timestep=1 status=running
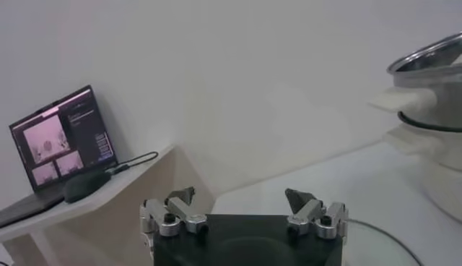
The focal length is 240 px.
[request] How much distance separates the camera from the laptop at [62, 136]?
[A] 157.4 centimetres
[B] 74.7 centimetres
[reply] [B] 74.7 centimetres
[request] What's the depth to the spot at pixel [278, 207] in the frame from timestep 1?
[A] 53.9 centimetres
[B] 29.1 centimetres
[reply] [A] 53.9 centimetres
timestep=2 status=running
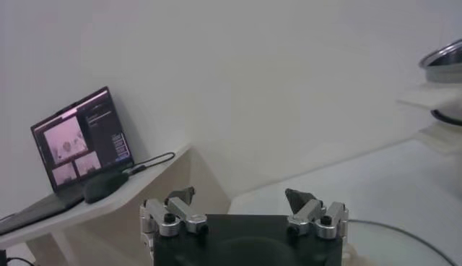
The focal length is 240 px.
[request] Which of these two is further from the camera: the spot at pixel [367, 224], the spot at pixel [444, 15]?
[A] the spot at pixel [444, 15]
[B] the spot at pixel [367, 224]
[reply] [A] the spot at pixel [444, 15]
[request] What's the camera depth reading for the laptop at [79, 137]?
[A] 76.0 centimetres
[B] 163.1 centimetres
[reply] [A] 76.0 centimetres
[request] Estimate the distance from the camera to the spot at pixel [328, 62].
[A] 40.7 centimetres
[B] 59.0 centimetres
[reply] [B] 59.0 centimetres
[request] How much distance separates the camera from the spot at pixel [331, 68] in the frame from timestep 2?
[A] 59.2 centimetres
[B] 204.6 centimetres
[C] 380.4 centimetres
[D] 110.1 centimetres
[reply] [A] 59.2 centimetres
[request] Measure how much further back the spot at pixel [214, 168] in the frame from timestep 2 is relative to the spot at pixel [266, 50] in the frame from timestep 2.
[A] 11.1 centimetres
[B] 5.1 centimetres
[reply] [A] 11.1 centimetres
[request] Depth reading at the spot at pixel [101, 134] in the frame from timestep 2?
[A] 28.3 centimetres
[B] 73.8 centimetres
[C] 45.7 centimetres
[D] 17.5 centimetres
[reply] [B] 73.8 centimetres
